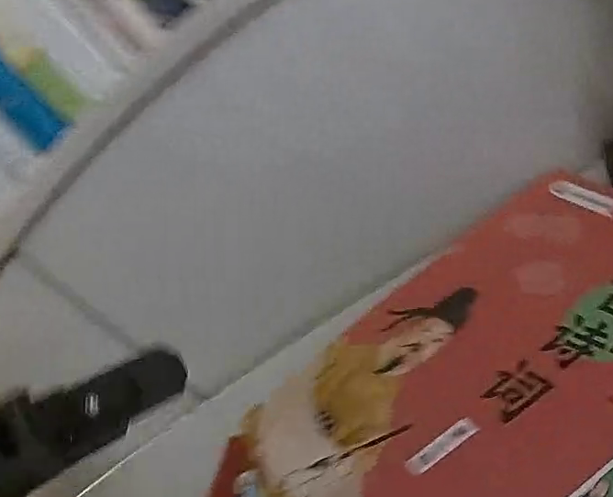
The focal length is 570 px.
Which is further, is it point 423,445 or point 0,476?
point 423,445

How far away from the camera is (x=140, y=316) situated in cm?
35.0

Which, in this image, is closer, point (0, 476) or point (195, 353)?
point (0, 476)

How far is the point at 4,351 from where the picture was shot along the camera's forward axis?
35.9 centimetres

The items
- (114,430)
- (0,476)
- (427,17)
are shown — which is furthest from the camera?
(427,17)

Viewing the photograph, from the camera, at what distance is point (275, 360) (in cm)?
35.8

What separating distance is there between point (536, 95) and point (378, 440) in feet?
0.632

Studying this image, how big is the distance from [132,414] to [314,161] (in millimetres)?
175

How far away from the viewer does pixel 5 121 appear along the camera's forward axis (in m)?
0.321

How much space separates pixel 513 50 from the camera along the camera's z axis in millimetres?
262

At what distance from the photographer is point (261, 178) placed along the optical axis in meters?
0.304

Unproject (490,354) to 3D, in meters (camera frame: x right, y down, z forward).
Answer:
(0.074, 0.042, 0.216)

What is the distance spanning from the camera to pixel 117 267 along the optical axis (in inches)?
13.03

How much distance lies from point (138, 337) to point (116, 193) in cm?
10.2

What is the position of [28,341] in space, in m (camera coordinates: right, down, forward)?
(-0.194, 0.049, 0.356)

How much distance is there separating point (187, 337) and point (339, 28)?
0.209 meters

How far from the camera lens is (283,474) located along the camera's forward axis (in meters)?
0.234
